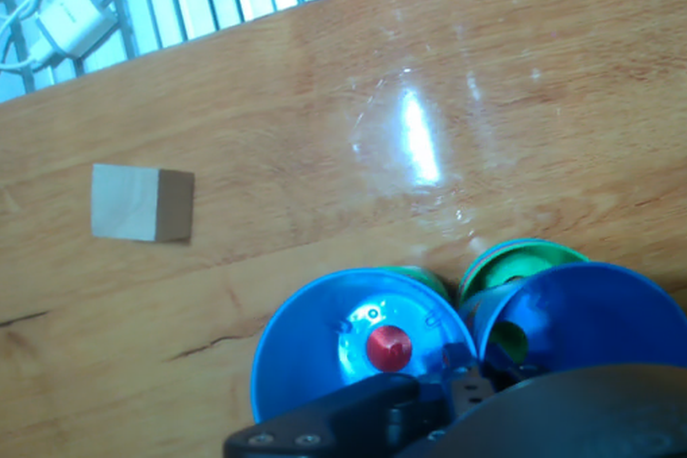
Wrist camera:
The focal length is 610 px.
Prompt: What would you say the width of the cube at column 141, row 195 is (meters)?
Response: I'd put it at 0.047 m.

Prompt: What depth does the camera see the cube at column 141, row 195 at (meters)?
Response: Around 0.405 m.

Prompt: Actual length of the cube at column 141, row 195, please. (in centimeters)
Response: Estimated 6.7 cm.

